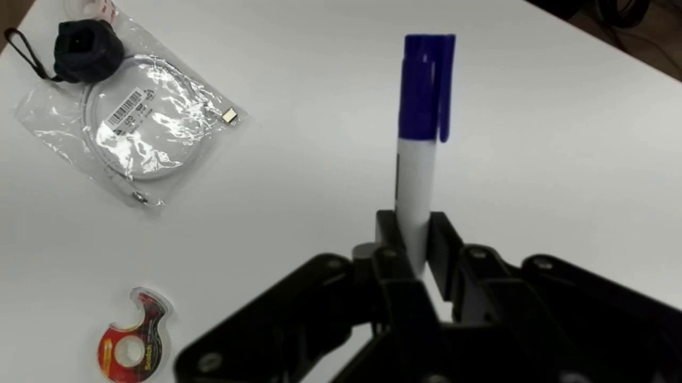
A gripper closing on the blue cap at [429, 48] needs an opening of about 0.018 metres.
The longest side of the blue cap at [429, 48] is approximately 0.036 metres.
